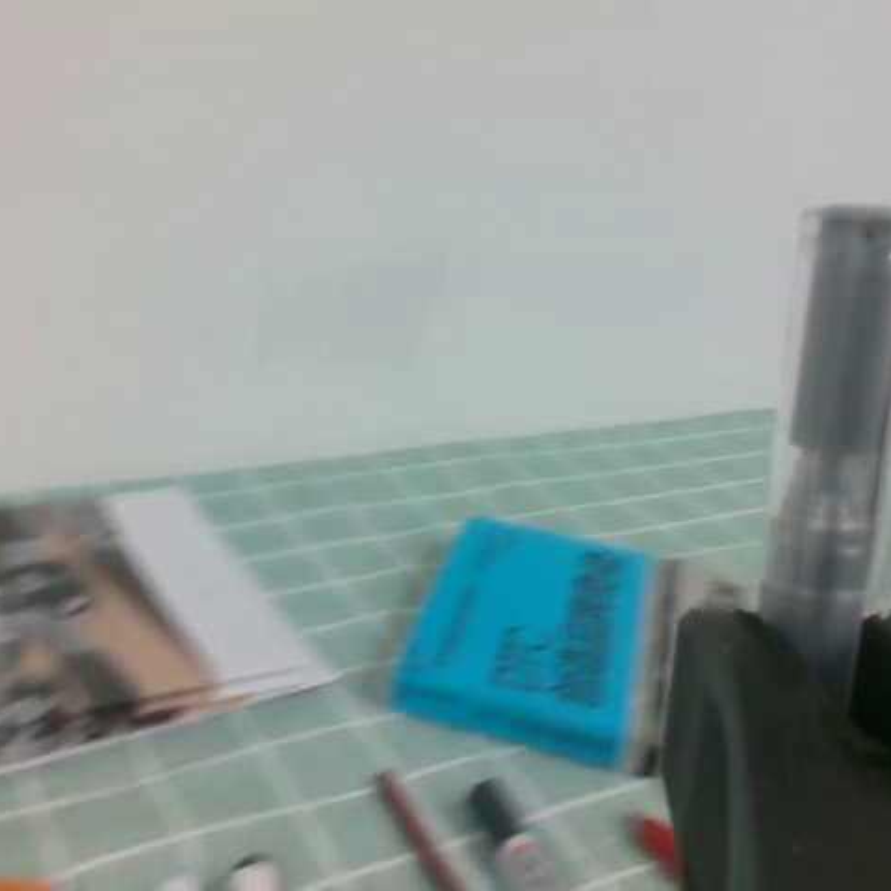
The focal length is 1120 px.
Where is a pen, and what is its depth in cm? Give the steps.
Pixel: (852, 400)
Opposite edges: (822, 668), (881, 208)
Apparent span = √((881 - 822)² + (668 - 208)²) = 464 px
Real span ≈ 4.2 cm
Distance = focal length × real span / apparent span = 1120 × 4.2 / 464 = 10.1 cm
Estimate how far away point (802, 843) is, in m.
0.074
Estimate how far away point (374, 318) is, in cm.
74.0
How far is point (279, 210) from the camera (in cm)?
67.0
